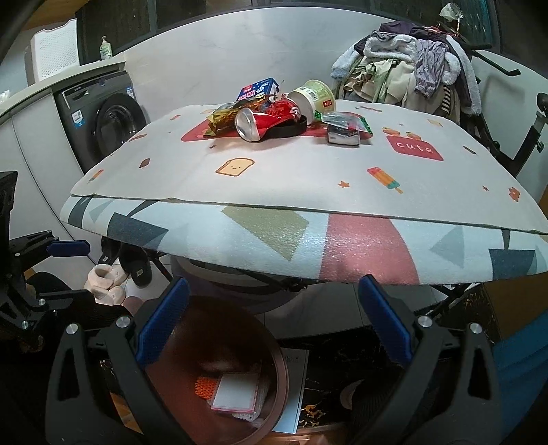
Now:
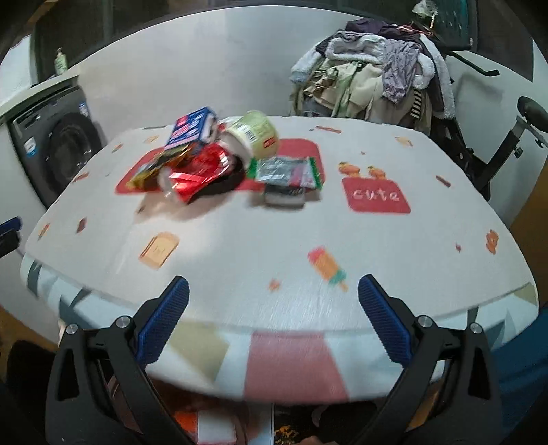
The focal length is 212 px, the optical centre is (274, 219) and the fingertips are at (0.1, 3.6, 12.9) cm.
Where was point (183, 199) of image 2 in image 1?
[259, 133]
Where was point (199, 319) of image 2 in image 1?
[279, 206]
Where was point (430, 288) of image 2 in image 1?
[466, 206]
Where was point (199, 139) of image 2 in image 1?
[267, 99]
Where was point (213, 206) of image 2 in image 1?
[282, 143]
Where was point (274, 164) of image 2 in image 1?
[334, 114]
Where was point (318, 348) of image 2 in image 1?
[385, 225]
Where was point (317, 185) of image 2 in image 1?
[369, 132]
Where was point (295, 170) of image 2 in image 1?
[350, 121]
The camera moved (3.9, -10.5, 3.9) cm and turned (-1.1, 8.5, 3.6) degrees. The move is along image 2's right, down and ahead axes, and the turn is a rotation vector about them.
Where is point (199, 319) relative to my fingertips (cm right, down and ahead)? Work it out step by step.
Match in image 1: (279, 206)
Lens distortion: too large to triangulate
Estimated depth ≈ 16.2 cm
Right of the camera ≈ -6.5 cm
Down from the camera ≈ 8.8 cm
Offset = (right, down, depth) − fingertips = (-6.5, 8.8, 16.2) − (0.1, 3.6, 12.9) = (-6.6, 5.2, 3.3) cm
Would closing now pinch that exact spot? no
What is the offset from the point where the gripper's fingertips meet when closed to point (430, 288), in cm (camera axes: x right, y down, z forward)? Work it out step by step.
Match in image 1: (466, 206)
Lens distortion: too large to triangulate
Estimated depth ≈ 16.3 cm
Right of the camera ≈ 16.0 cm
Down from the camera ≈ 7.1 cm
Offset = (right, down, depth) − fingertips = (16.0, 7.1, 16.3) − (0.1, 3.6, 12.9) = (15.9, 3.5, 3.4) cm
Would closing now pinch that exact spot? no
